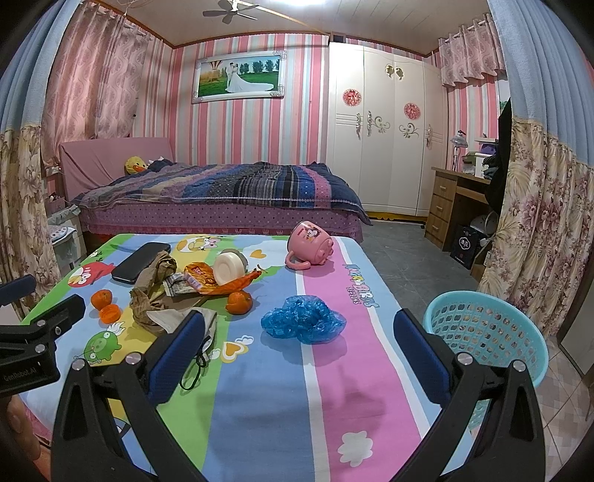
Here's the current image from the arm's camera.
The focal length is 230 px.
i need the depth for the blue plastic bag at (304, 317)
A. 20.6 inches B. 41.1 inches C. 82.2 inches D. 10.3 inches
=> D
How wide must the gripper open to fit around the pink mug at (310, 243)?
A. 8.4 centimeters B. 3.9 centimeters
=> A
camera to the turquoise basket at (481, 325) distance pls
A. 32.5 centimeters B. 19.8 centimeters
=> A
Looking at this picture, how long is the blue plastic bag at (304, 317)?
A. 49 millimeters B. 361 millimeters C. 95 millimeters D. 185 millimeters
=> C
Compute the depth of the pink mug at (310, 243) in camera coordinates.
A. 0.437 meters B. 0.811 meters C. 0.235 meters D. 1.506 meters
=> A
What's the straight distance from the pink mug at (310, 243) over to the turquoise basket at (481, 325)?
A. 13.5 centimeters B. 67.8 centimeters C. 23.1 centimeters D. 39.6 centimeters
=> D
